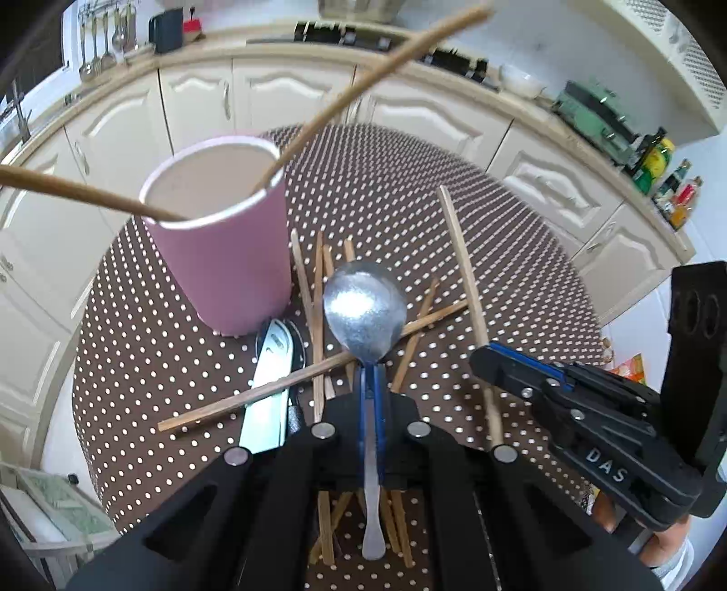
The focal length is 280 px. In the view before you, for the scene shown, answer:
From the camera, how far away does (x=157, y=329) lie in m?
0.144

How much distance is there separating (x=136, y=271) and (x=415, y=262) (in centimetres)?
22.0

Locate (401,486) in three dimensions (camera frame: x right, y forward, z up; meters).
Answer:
(0.010, 0.064, -0.050)

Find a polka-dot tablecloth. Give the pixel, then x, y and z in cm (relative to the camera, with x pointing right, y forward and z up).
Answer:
[409,191], at (4.4, 26.2, 11.1)

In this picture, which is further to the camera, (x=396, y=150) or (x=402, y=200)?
(x=396, y=150)

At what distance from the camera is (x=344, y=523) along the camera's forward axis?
11.2 centimetres

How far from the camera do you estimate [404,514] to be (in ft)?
0.389

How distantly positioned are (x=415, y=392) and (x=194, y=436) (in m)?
0.130

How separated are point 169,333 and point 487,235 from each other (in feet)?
0.918

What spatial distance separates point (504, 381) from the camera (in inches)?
4.70

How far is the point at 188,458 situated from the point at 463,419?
0.160 m

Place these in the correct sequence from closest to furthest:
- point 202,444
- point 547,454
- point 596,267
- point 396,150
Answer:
point 202,444, point 547,454, point 396,150, point 596,267

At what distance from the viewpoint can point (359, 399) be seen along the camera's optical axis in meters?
0.094

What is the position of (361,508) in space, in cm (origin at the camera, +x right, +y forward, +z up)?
(-0.2, 11.7, -10.7)

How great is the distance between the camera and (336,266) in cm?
19.6

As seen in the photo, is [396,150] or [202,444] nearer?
[202,444]

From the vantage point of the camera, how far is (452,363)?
0.561 feet

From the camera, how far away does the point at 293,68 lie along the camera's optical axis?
1.687ft
